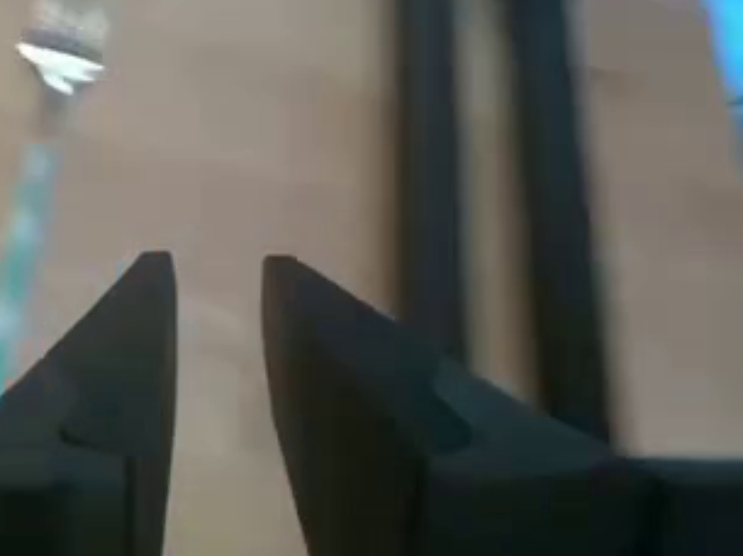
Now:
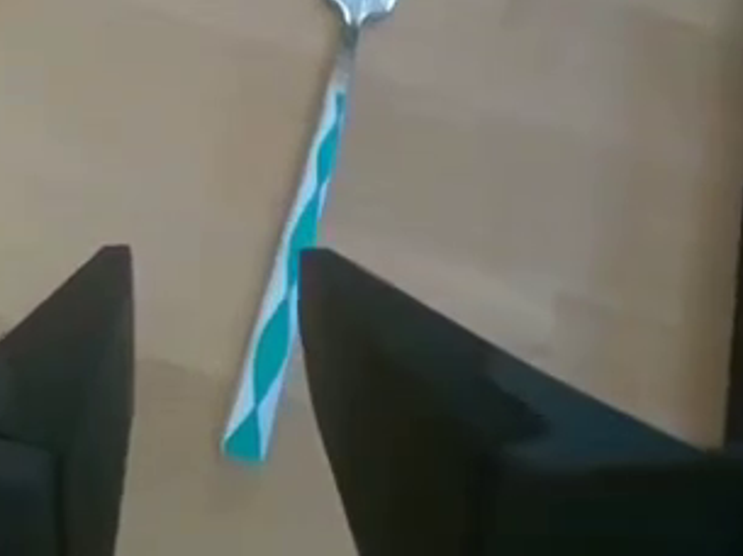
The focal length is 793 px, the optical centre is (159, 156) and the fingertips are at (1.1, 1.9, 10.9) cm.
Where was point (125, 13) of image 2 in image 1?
out of view
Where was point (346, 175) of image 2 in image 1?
[60, 214]
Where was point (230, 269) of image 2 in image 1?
out of view
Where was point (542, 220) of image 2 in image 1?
[229, 241]
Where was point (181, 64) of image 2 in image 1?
out of view
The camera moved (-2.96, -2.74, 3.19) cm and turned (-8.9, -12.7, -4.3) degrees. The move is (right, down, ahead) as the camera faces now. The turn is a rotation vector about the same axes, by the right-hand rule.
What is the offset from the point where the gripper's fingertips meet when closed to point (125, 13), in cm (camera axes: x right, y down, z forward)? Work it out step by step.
In image 1: out of view, so can't triangulate
Depth ≈ 23.4 cm
Right of the camera = (x − centre x) × depth / focal length = (125 − 159) × 23.4 / 793 = -1.0 cm
Down from the camera = (y − centre y) × depth / focal length = (13 − 156) × 23.4 / 793 = -4.2 cm
From the fingertips = (right, down, depth) − fingertips = (-1.0, -4.2, 23.4) − (1.1, 1.9, 10.9) = (-2.1, -6.1, 12.5) cm
Between the fingers? no
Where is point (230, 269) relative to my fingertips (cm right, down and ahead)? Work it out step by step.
In image 1: out of view, so can't triangulate
Depth ≈ 22.0 cm
Right of the camera = (x − centre x) × depth / focal length = (230 − 159) × 22.0 / 793 = 2.0 cm
Down from the camera = (y − centre y) × depth / focal length = (269 − 156) × 22.0 / 793 = 3.1 cm
From the fingertips = (right, down, depth) − fingertips = (2.0, 3.1, 22.0) − (1.1, 1.9, 10.9) = (0.9, 1.2, 11.1) cm
Between the fingers? no
